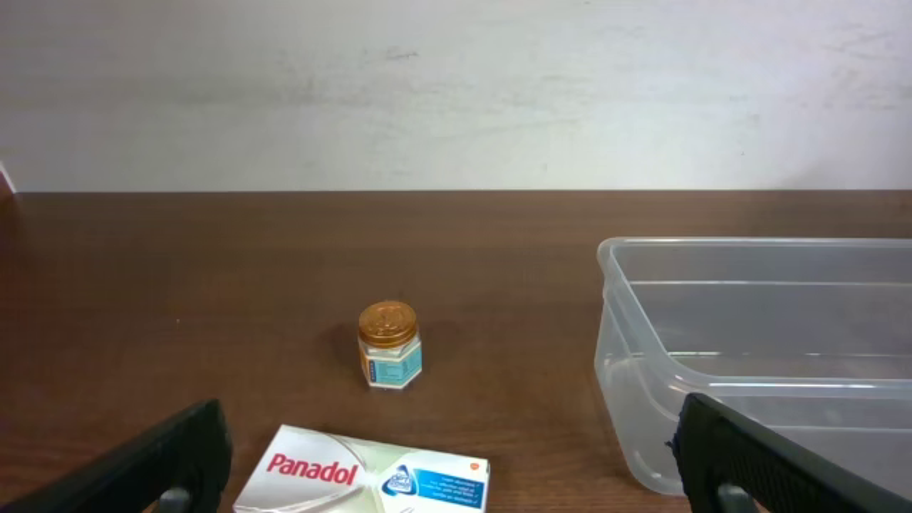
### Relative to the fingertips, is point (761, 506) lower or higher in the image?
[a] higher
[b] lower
b

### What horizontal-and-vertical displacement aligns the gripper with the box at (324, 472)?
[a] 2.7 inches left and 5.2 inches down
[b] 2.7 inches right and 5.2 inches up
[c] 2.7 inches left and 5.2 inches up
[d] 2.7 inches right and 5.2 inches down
a

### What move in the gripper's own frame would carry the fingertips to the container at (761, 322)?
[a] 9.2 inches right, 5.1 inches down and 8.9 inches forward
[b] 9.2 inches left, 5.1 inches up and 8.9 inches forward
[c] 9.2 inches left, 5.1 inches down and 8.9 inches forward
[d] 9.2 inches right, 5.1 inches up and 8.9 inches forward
a

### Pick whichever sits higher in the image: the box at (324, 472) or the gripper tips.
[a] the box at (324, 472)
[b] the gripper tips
b

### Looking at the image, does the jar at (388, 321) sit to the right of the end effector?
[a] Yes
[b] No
b

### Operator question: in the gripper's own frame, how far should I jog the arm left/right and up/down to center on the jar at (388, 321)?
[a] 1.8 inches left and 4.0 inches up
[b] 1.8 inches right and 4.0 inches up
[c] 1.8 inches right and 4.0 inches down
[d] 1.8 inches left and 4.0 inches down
d

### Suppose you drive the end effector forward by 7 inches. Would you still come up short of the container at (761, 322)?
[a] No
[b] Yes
b

